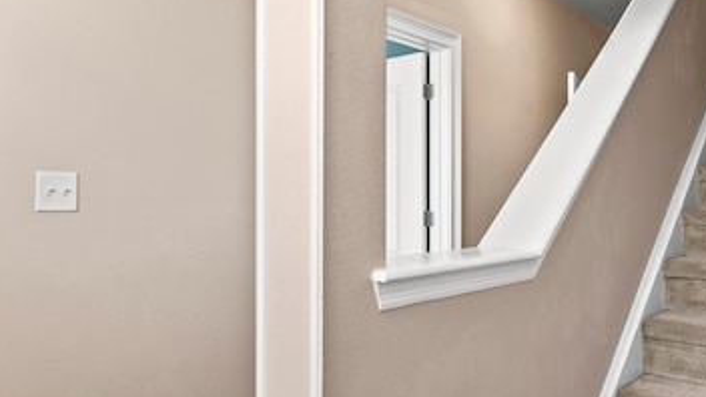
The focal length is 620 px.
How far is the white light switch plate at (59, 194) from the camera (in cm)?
180.2
